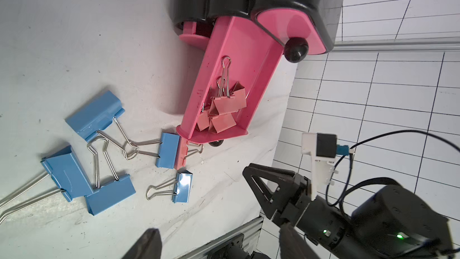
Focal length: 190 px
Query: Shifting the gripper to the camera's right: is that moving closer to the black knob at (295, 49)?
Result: yes
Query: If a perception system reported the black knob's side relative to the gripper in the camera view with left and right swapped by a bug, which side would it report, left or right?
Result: left
